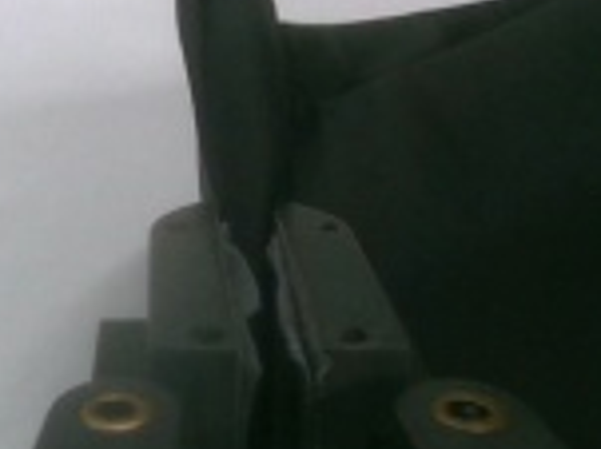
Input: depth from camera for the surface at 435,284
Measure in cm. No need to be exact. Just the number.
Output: 20
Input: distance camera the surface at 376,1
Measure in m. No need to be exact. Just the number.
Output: 0.30
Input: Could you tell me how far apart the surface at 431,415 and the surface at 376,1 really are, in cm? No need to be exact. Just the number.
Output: 25
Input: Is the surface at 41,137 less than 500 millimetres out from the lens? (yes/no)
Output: Yes
